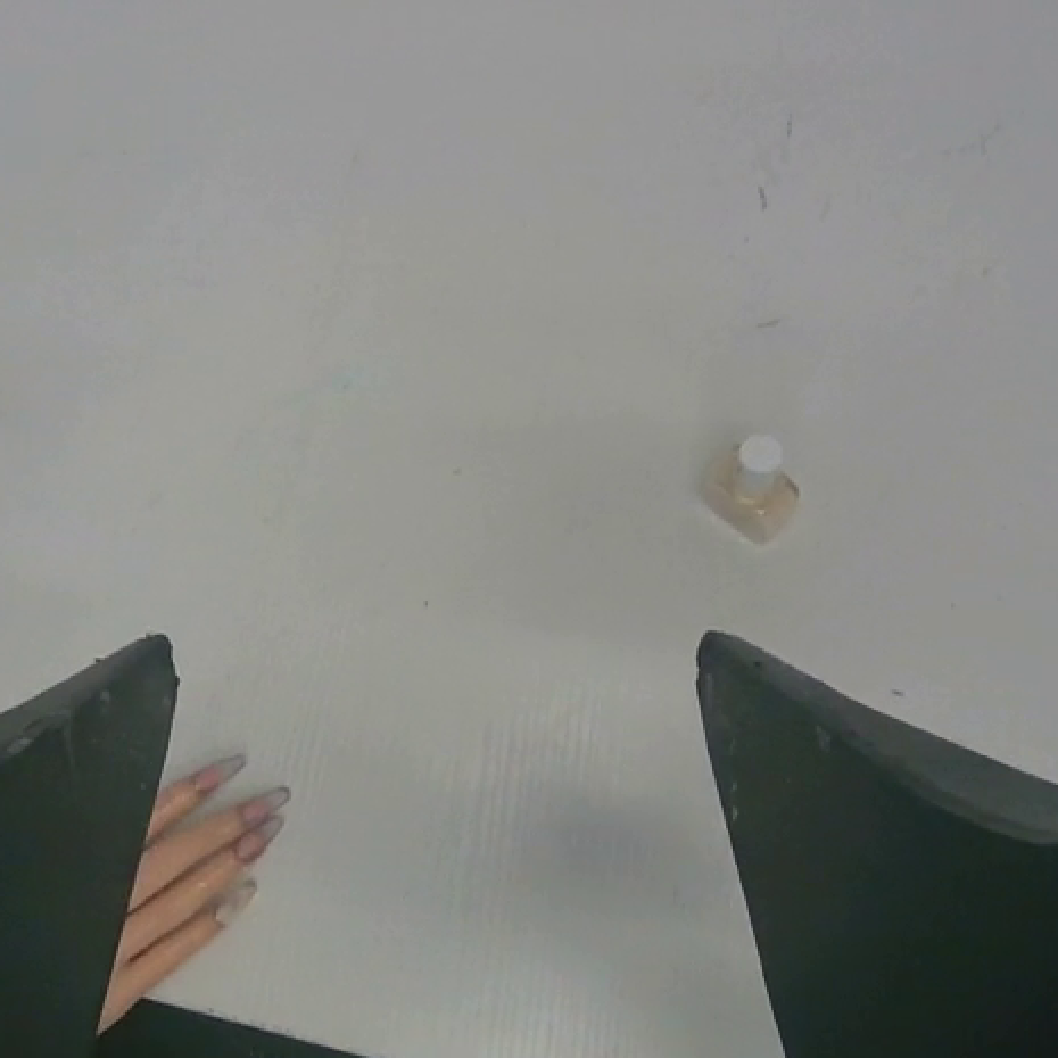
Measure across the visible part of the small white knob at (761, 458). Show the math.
Actual size ~ 2.6 cm
Opposite edges: (761, 435), (761, 497)
Size in pixels = 497 - 435 = 62 px
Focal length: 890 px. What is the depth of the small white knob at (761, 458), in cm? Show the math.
Distance = focal length * actual size / size in pixels = 890 * 2.6 / 62 = 37.3 cm
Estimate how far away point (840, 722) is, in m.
0.102
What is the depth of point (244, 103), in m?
0.521
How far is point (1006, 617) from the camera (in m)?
0.358
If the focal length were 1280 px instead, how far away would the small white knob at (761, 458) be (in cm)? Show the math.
Distance = focal length * actual size / size in pixels = 1280 * 2.6 / 62 = 53.7 cm
